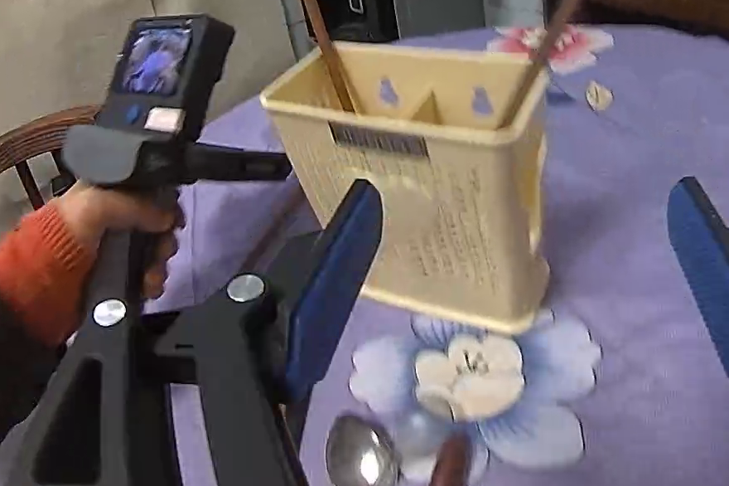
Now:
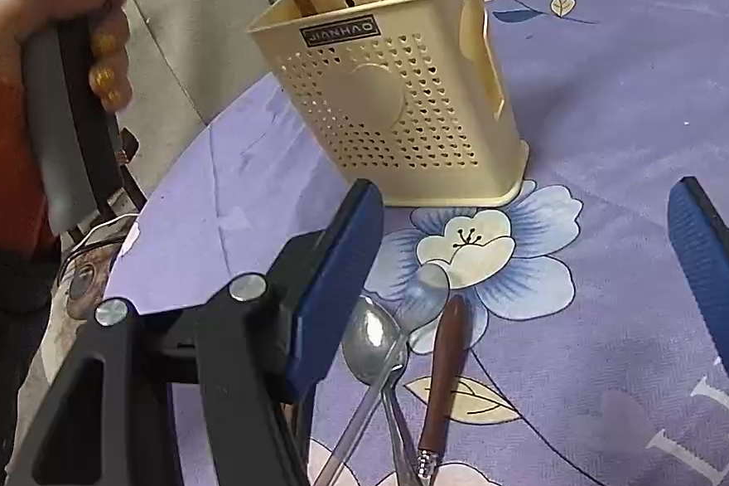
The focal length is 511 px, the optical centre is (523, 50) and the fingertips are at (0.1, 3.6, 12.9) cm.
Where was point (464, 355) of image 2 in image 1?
out of view
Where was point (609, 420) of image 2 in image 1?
out of view
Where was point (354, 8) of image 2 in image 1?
[404, 122]
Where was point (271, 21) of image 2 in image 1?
[294, 97]
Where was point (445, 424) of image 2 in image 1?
out of view
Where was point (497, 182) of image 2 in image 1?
[512, 307]
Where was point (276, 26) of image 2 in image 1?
[300, 111]
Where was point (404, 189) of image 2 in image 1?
[408, 290]
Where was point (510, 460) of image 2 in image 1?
out of view
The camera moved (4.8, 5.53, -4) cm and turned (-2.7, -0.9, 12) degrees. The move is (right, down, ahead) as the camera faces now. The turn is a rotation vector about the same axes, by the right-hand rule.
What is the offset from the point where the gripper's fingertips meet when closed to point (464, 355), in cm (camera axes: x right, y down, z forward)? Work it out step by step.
Same point in image 1: out of view, so can't triangulate
Depth by eye: about 23.2 cm
Right of the camera: about -3.1 cm
Down from the camera: about 16.0 cm
From the fingertips = (right, down, depth) - fingertips = (-3.1, 16.0, 23.2) - (0.1, 3.6, 12.9) = (-3.2, 12.4, 10.3) cm
Is that point where the fingertips would close? no
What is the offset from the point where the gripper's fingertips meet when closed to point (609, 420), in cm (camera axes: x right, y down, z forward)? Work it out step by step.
Same point in image 1: out of view, so can't triangulate
Depth by eye: about 17.8 cm
Right of the camera: about 3.8 cm
Down from the camera: about 16.2 cm
From the fingertips = (right, down, depth) - fingertips = (3.8, 16.2, 17.8) - (0.1, 3.6, 12.9) = (3.7, 12.6, 4.9) cm
Is that point where the fingertips would close? no
